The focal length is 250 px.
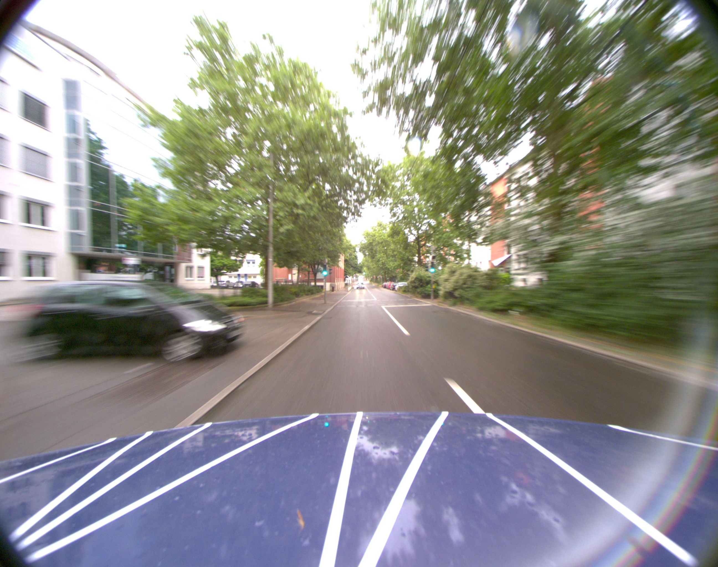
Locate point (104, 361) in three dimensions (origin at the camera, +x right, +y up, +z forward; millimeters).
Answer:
(-5324, -1558, 5233)

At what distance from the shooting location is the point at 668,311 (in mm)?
4612

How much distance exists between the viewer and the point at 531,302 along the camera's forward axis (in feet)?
24.9

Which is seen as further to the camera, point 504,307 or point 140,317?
point 504,307

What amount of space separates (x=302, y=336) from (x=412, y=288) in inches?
769

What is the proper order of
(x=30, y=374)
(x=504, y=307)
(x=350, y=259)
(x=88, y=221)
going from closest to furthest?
(x=30, y=374) < (x=504, y=307) < (x=88, y=221) < (x=350, y=259)

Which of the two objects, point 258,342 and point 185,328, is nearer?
point 185,328

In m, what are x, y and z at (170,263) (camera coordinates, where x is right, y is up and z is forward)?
(-21.09, 2.58, 28.00)

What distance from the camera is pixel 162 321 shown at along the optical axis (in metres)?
4.82

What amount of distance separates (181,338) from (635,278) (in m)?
9.32

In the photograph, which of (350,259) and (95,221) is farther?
(350,259)

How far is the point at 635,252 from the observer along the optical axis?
5.24 meters

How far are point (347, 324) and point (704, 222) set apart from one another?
9272 millimetres

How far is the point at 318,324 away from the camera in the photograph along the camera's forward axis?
1063 centimetres

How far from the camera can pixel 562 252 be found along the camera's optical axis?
6.67m

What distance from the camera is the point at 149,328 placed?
474cm

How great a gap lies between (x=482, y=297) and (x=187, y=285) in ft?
103

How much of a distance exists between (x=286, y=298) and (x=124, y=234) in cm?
3104

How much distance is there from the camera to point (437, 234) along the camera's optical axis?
84.8 ft

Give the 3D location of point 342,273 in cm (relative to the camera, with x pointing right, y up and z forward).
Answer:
(-421, 300, 5932)

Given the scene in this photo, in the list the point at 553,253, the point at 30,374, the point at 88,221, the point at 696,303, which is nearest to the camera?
the point at 696,303

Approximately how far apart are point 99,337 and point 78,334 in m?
0.38

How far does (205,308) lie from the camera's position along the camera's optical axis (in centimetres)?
617
